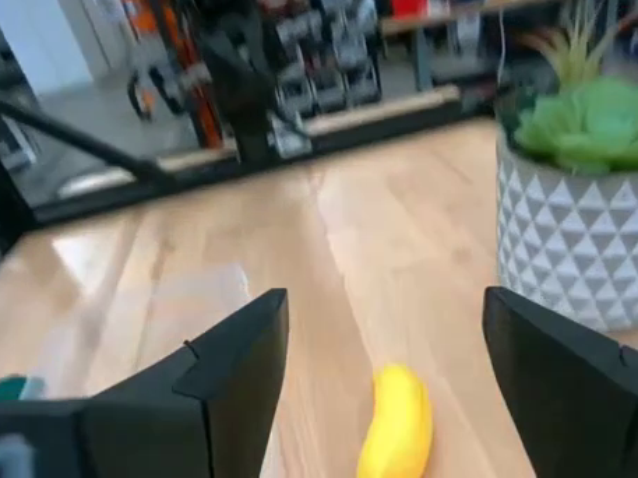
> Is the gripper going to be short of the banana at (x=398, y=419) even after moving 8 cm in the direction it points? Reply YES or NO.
YES
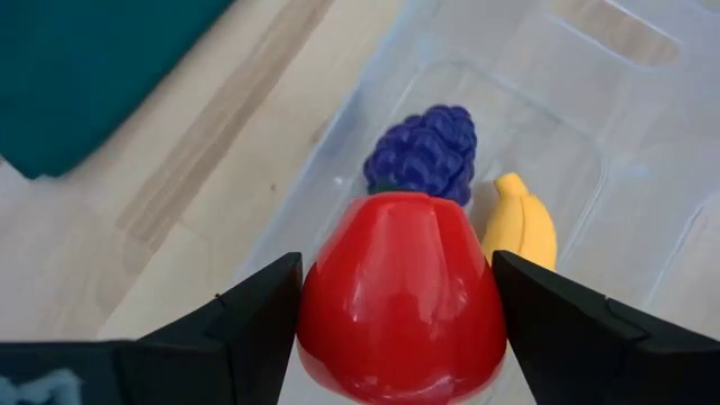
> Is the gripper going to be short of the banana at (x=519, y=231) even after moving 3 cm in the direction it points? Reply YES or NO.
YES
